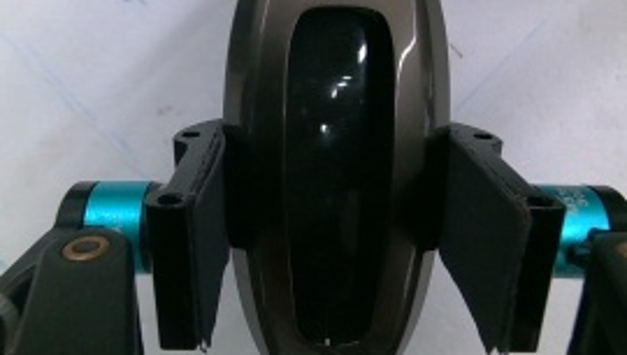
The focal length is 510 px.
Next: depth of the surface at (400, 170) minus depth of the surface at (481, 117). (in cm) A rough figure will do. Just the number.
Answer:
-7
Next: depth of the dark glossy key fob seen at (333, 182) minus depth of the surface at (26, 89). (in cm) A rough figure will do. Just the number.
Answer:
-7
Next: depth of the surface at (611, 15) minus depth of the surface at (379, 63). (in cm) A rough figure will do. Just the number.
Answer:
7
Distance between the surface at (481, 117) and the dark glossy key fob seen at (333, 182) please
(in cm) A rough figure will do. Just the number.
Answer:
8
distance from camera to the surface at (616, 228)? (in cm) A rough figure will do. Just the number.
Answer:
8
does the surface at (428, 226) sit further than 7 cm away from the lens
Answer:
Yes.
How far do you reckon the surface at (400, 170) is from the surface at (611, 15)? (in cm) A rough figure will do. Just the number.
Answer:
10
